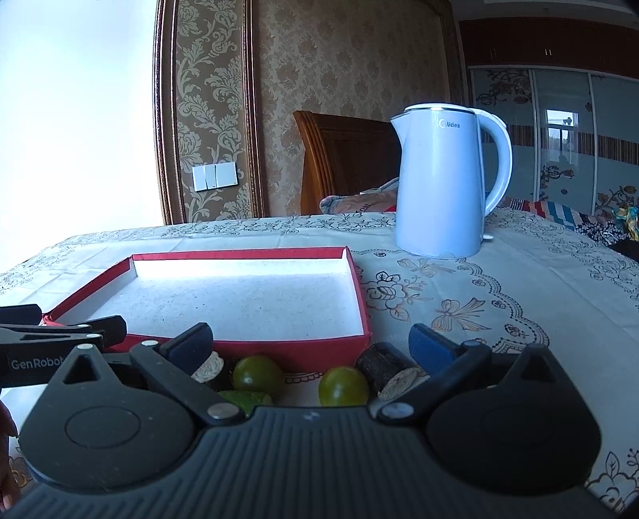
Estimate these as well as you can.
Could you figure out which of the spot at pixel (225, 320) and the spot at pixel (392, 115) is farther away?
The spot at pixel (392, 115).
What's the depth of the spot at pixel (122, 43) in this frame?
Around 27in.
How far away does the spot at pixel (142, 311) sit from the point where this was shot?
Around 12in.
